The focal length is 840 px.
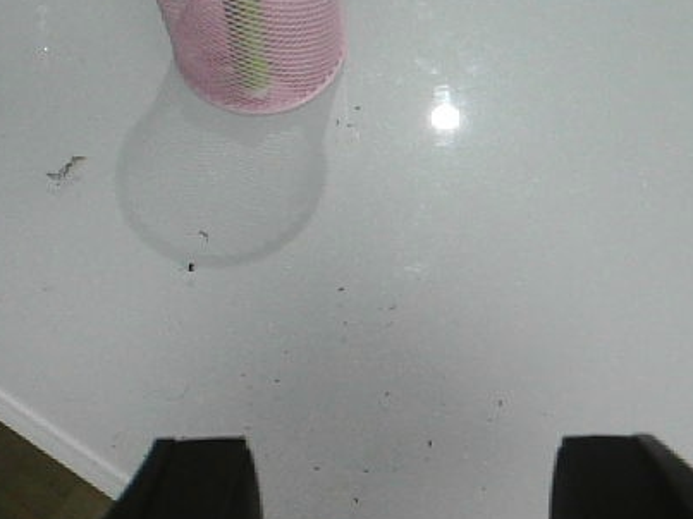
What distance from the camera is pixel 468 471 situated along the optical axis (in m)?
0.331

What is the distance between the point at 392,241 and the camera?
1.215ft

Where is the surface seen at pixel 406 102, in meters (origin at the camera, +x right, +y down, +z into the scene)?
(0.028, -0.074, 0.398)

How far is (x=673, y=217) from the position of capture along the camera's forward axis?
37.2cm

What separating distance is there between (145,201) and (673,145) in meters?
0.241

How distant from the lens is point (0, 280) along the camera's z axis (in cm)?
36.7

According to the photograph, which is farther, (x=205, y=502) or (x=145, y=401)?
(x=145, y=401)

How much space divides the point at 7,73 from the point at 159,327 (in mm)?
149

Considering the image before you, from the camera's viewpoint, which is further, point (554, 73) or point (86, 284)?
point (554, 73)

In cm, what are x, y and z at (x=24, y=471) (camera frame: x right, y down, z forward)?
(-38.1, 25.3, 102.8)

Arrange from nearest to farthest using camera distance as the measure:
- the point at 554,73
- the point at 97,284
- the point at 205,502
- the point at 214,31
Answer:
the point at 205,502 → the point at 214,31 → the point at 97,284 → the point at 554,73

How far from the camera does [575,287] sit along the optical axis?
36.0 centimetres

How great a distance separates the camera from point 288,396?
1.130 ft

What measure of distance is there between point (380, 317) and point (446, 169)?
7.7 centimetres

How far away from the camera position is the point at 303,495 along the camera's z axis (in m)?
0.329

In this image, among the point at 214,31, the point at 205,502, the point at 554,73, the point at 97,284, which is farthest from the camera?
the point at 554,73

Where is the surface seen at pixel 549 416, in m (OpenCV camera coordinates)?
(0.082, 0.064, 0.339)

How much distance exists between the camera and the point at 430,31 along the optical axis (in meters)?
0.414

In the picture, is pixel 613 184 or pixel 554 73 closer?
pixel 613 184

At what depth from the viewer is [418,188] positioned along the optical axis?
0.380 meters

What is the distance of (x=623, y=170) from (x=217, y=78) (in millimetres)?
186

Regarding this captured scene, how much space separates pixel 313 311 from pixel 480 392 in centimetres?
7.7

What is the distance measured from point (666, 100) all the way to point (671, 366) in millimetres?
131
